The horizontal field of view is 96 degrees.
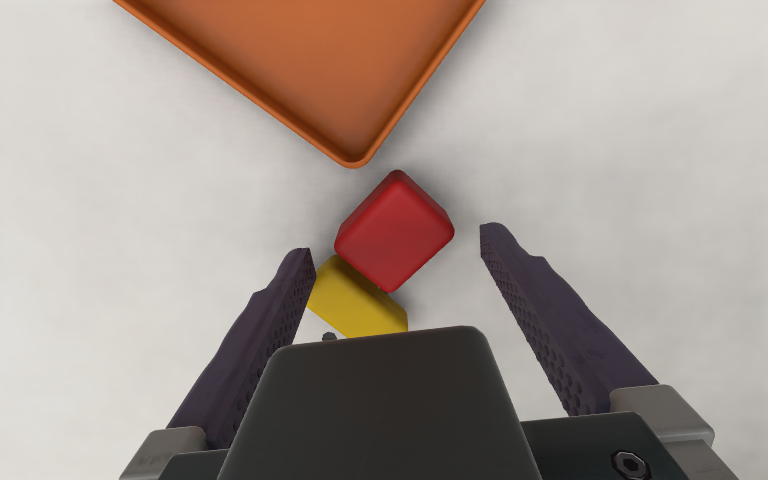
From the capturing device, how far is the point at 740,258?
197 millimetres

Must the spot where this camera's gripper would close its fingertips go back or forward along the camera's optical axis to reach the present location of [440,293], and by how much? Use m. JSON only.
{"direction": "forward", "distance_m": 0.039}

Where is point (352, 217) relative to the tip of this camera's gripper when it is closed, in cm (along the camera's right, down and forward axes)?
(-2.1, -1.7, 0.3)

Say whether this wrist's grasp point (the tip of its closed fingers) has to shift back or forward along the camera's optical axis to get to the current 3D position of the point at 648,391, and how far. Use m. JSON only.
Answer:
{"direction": "back", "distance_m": 0.099}

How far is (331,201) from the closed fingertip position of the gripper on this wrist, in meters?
0.045

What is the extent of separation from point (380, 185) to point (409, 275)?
0.046m

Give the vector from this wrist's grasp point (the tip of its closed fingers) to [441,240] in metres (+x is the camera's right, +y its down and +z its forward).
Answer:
(0.021, -0.005, -0.007)

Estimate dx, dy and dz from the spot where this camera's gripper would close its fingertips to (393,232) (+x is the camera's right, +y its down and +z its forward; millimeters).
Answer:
(-1, -9, -9)

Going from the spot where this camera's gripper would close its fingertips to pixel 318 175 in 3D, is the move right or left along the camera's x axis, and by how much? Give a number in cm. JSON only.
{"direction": "left", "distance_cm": 3.9}

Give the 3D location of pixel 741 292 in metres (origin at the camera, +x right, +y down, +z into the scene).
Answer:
(0.212, 0.031, 0.206)

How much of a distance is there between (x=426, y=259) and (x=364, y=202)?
0.137 ft

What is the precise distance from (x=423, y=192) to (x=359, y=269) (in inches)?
1.93

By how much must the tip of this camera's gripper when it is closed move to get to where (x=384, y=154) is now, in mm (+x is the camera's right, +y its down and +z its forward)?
(-5, -48, 7)

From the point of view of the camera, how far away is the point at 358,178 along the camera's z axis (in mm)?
180

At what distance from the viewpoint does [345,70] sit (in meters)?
0.157

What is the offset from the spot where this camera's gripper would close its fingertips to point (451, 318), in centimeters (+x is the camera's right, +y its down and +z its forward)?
(3.6, 4.3, 4.7)

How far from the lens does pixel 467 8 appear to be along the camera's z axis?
0.471 feet

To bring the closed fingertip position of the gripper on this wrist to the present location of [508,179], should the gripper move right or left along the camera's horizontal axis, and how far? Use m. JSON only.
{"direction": "right", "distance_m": 0.059}

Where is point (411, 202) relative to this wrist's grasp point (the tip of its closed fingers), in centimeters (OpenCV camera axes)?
(0.7, -2.2, -1.4)

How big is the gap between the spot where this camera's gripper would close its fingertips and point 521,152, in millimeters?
80
